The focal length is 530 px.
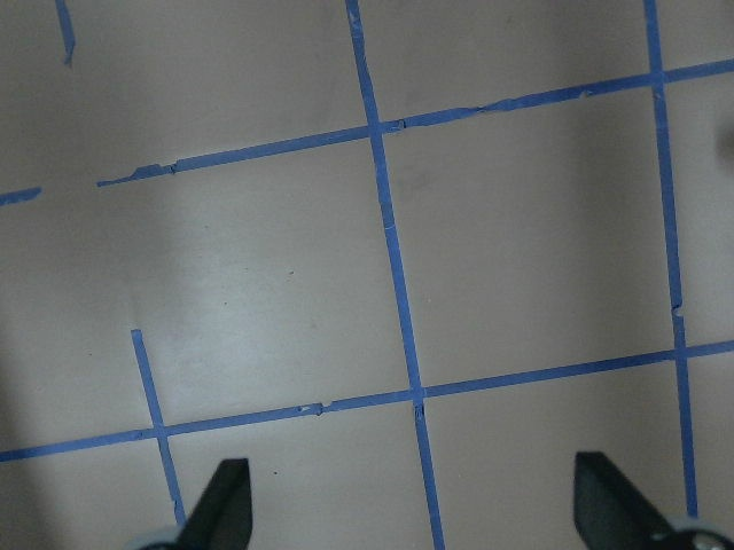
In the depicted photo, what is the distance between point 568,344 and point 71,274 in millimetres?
457

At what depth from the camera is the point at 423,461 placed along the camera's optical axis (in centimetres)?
50.3

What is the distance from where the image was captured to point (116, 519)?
0.523 meters

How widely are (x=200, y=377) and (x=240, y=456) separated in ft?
0.284

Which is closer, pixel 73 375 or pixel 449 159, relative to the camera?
pixel 449 159

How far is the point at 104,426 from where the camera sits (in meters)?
0.508

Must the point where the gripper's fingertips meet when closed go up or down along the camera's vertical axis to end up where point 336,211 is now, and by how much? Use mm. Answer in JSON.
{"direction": "up", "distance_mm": 113}

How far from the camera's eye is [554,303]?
475mm

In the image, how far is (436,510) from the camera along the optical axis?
0.511 meters

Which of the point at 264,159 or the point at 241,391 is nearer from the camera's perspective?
the point at 264,159

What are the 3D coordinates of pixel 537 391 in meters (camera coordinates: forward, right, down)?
(0.488, 0.151, 0.111)

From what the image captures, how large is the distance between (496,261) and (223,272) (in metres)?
0.245

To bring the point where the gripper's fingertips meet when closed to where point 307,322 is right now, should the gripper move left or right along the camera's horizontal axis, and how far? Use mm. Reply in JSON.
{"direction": "left", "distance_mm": 71}

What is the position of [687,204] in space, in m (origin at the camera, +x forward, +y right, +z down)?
(0.458, 0.272, -0.058)

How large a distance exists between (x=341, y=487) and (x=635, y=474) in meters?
0.279

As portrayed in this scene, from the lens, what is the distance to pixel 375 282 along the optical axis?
477mm

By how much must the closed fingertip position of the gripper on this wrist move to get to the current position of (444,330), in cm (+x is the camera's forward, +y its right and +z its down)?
(32.3, 5.3, -0.6)

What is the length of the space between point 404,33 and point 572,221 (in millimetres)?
216

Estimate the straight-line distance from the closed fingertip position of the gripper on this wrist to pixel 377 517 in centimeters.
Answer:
39.7

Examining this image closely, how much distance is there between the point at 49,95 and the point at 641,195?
1.711ft

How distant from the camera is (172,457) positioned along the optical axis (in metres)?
0.511

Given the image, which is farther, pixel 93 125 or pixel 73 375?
pixel 73 375

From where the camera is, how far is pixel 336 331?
0.486 metres

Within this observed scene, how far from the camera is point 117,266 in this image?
1.582 feet

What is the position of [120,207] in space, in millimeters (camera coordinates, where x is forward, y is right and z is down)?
(474, -226, -57)
